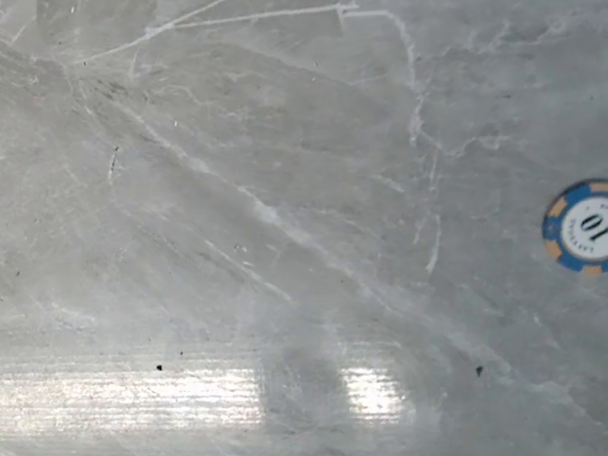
From this vantage point, how far off is the blue round chip at (595,225)? Answer in inches.
Answer: Looks like 14.1 in.
I need to know: is point (183,239) over 27 in from the camera? True or false?
Answer: false
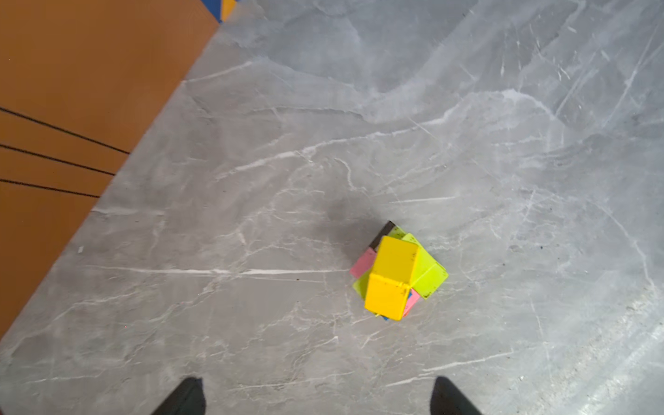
From this vantage point, how far off is point (399,206)? Answer in inches.
Answer: Looks like 13.2 in.
I need to know: is the tower at (398,277) over 4 in from the camera? True or false?
Answer: true
